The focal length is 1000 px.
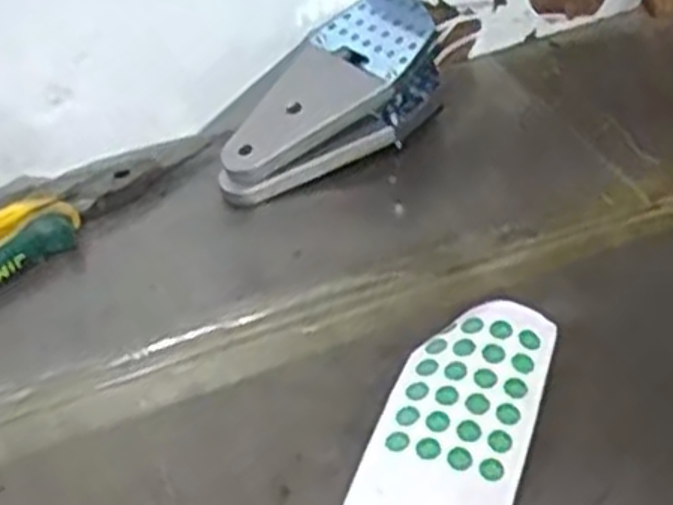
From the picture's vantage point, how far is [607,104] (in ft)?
1.91

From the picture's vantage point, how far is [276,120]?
1.819 ft

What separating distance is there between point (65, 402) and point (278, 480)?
0.11 meters

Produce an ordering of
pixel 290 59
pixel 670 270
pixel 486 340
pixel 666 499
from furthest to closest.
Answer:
pixel 290 59 > pixel 670 270 > pixel 486 340 > pixel 666 499

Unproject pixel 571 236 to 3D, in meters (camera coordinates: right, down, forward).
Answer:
(0.120, -0.008, 0.505)

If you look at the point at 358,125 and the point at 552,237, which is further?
the point at 358,125

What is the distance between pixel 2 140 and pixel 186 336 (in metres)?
0.17

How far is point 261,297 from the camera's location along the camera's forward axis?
496 mm

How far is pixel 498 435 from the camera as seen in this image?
15.90 inches

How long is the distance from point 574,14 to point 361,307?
0.30 meters

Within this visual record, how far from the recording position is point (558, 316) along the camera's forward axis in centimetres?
45.6

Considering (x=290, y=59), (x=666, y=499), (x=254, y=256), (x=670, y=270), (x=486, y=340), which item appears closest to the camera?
(x=666, y=499)

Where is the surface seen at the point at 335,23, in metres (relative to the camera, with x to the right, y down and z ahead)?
(-0.001, -0.135, 0.584)

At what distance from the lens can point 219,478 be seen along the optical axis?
0.41 meters

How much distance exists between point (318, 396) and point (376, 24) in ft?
0.79

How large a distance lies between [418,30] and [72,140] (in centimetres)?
20.4

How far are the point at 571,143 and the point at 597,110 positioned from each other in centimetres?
2.5

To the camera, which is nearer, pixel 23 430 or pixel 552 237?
pixel 23 430

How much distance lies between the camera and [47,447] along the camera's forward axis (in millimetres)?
435

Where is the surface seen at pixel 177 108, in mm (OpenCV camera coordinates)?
(-92, -84, 582)

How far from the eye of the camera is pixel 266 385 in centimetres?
45.3

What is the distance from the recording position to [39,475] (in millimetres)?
423
